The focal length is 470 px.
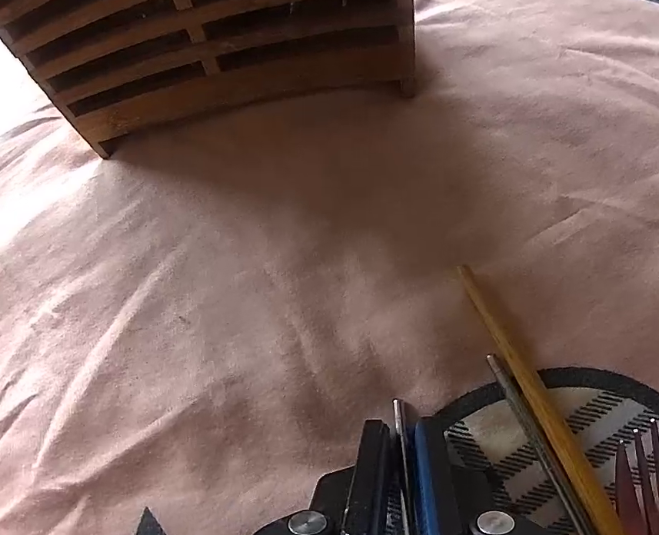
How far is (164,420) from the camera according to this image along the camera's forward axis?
0.436ft

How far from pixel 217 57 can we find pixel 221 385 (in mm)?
113

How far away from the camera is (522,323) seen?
0.414 ft

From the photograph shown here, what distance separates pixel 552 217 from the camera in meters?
0.139

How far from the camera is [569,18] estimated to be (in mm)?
184

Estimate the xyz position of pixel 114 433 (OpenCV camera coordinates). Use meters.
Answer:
(-0.070, 0.050, 0.133)

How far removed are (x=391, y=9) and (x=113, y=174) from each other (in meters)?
0.126

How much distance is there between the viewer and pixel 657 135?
145 mm

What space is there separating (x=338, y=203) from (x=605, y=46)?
14.4 cm

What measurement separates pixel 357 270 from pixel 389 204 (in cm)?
2.6

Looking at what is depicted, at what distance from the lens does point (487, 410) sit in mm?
118

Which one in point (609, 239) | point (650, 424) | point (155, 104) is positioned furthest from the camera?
point (155, 104)

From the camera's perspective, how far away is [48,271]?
0.168 meters

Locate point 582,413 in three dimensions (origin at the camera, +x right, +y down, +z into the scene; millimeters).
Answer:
(69, 40, 112)

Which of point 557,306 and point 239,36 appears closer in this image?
point 557,306

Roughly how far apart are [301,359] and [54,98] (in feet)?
0.470

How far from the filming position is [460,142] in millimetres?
158

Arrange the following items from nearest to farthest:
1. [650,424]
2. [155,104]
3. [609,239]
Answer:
[650,424], [609,239], [155,104]

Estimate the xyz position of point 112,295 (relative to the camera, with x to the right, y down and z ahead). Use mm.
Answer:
(-77, 8, 157)

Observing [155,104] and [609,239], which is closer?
[609,239]

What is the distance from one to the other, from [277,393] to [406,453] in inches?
1.58

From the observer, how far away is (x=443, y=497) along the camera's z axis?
81mm

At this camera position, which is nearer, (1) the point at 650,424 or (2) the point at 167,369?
(1) the point at 650,424
